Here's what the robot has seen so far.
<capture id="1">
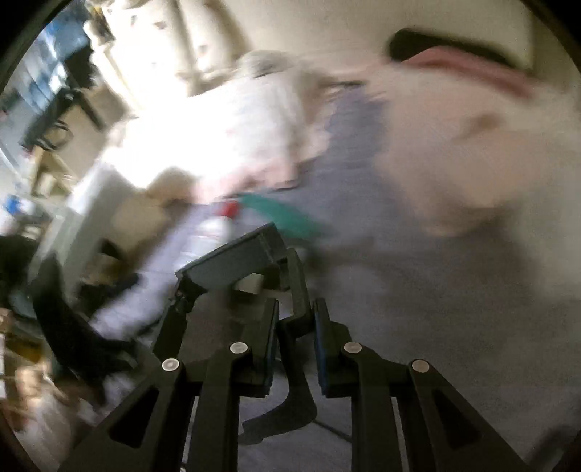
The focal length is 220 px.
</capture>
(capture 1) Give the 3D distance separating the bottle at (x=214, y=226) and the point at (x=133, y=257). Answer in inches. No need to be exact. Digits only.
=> 7
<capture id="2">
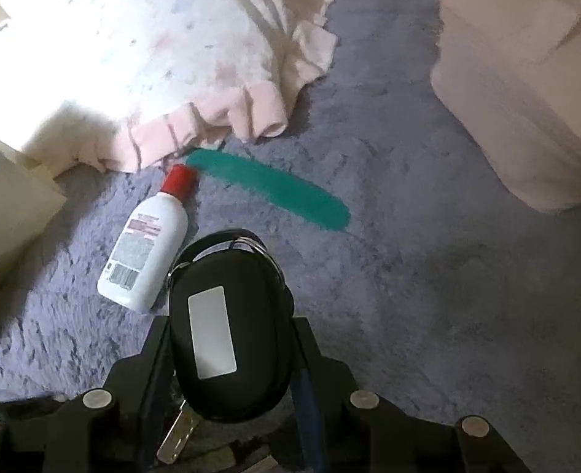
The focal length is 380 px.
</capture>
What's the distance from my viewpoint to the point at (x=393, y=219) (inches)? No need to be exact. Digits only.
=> 10
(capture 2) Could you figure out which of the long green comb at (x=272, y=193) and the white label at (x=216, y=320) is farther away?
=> long green comb
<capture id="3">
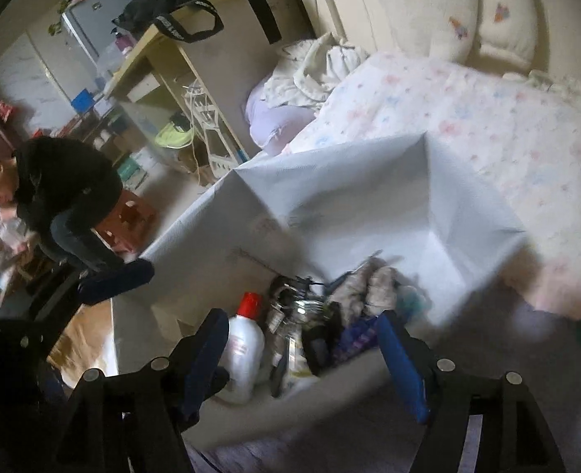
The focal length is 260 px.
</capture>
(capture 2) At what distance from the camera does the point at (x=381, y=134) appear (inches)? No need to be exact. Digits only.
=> 11
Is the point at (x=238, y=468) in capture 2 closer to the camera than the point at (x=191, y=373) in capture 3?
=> no
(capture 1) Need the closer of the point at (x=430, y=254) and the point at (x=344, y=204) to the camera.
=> point at (x=430, y=254)
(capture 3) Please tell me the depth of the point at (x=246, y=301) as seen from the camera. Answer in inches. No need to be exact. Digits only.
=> 11
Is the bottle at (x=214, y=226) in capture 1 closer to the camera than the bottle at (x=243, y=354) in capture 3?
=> no
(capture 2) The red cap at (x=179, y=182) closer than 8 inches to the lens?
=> no
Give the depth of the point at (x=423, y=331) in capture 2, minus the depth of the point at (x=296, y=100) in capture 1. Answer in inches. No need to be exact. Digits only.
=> -5
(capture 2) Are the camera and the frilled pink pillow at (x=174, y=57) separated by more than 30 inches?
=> no
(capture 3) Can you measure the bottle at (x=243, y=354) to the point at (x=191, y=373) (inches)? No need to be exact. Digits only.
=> 8
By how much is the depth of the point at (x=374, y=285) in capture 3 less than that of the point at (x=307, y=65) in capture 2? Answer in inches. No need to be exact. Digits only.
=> 2
